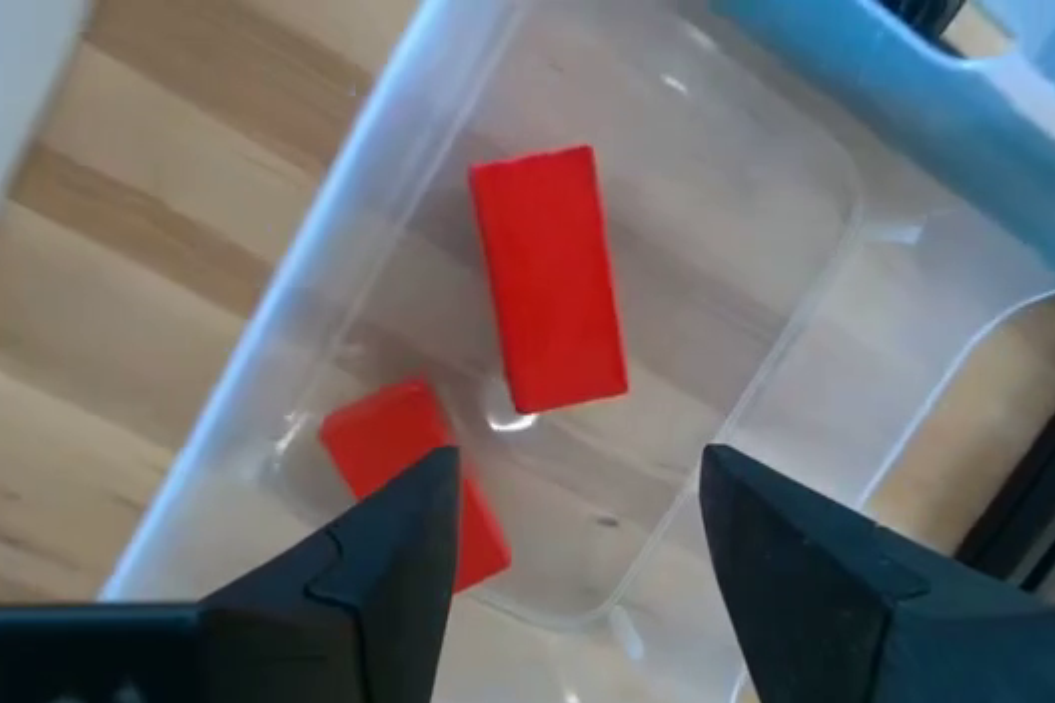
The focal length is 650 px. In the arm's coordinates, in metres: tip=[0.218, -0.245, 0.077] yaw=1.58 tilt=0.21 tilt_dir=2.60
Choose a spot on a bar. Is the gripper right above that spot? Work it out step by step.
Bar: pixel (548, 280)
Going straight down, the gripper lands at: (547, 399)
Gap right in the image ≈ 0.000 m
Gap up in the image ≈ 0.029 m
Image right, in the arm's axes = (cos(yaw), sin(yaw)) = (cos(1.58), sin(1.58)) = (-0.009, 1.000)
Image up, in the arm's axes = (-sin(yaw), cos(yaw)) = (-1.000, -0.009)
Move = gap right · image right + gap up · image up = 0.000 · (-0.009, 1.000) + 0.029 · (-1.000, -0.009) = (-0.029, 0.000) m
Target = tip + move = (0.218, -0.245) + (-0.029, 0.000) = (0.189, -0.245) m
Distance to move = √((-0.029)² + 0.000²) = 0.029 m
Lined up (within 0.02 m)? 0.029 ≥ 0.02, so no
